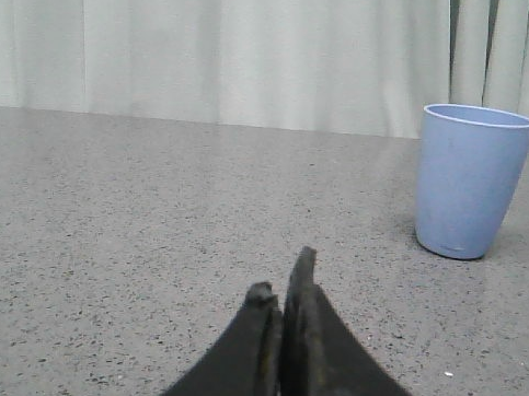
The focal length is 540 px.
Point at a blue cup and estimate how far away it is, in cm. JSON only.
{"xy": [472, 178], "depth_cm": 37.3}
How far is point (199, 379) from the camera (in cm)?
7.6
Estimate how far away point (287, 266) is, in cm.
37.1
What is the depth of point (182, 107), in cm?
76.9
